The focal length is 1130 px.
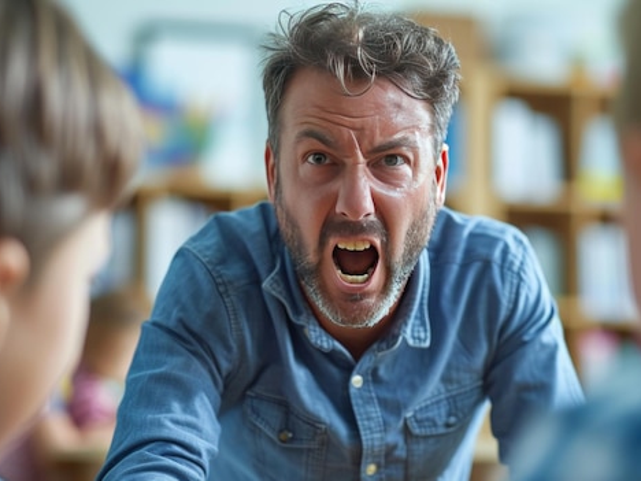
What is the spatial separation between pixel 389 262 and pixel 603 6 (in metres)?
3.86

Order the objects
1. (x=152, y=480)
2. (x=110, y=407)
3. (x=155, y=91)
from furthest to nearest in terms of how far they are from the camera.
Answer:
(x=155, y=91)
(x=110, y=407)
(x=152, y=480)

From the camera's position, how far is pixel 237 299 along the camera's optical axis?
1.51m

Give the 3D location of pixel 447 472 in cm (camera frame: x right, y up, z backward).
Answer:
(18, -33, -162)

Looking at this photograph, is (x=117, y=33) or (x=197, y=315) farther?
(x=117, y=33)

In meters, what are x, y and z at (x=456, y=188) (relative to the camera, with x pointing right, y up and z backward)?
(0.53, 0.20, -4.36)

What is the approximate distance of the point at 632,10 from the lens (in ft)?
2.33

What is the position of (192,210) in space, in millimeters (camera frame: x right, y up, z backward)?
(-502, 118, -4434)

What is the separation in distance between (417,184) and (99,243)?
0.71 meters

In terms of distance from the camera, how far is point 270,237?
1.62 m

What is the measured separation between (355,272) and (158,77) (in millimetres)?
3070

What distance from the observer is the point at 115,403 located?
3.57 meters

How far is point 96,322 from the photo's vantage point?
360 centimetres

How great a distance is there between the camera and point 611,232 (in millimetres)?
4676

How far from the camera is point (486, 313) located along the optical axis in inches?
61.7

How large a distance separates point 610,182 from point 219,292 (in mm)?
3404

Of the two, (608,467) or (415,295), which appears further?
(415,295)

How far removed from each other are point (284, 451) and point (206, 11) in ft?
11.0

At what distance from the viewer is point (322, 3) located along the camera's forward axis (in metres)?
1.59

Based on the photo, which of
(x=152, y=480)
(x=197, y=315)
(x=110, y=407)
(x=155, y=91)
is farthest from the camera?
(x=155, y=91)

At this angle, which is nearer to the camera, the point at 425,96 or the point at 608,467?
the point at 608,467

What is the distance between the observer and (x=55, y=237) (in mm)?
790

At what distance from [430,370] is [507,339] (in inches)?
4.5
